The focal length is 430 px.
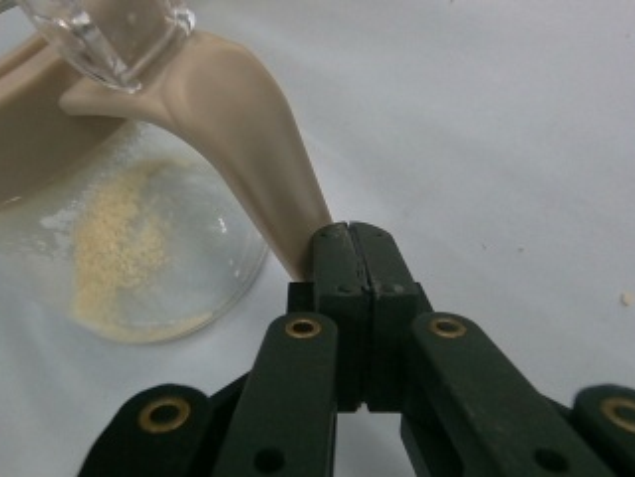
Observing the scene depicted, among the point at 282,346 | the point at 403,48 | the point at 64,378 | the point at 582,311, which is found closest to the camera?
the point at 282,346

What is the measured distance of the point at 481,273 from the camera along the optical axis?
0.130 metres

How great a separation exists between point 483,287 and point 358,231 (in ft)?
0.176

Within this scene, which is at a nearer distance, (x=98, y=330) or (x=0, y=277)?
(x=98, y=330)

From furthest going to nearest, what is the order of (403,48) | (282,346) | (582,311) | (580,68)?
(403,48), (580,68), (582,311), (282,346)

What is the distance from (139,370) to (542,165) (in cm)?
14.8

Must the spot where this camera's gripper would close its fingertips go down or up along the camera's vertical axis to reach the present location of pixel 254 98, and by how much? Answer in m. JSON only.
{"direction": "up", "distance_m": 0.029}

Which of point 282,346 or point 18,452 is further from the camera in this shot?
point 18,452

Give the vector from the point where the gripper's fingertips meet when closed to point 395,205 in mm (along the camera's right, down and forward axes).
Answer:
(19, -18, 36)

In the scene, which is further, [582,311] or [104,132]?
[582,311]

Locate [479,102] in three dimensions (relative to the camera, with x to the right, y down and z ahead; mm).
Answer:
(62, -52, 165)

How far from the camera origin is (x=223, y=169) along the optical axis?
2.72 inches

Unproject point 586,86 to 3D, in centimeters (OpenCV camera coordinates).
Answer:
(9.9, -5.6, 15.8)

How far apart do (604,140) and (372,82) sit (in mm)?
89

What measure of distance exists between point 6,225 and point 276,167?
0.051m

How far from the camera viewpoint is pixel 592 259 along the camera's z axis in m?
0.125

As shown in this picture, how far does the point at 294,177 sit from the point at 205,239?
0.083 meters

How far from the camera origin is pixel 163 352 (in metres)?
0.137

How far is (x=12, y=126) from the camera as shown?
6.5 cm

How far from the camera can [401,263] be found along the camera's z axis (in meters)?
0.084

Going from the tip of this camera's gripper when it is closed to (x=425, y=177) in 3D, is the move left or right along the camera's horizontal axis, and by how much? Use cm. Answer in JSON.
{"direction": "right", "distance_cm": 3.0}

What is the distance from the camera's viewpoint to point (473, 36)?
0.184 m

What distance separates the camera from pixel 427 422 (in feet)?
0.221

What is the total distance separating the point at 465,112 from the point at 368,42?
0.203 feet

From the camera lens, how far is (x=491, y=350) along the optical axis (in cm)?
6.4

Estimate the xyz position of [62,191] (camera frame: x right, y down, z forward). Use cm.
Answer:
(-4.7, -0.9, 7.8)

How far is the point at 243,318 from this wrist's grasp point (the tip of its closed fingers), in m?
0.045
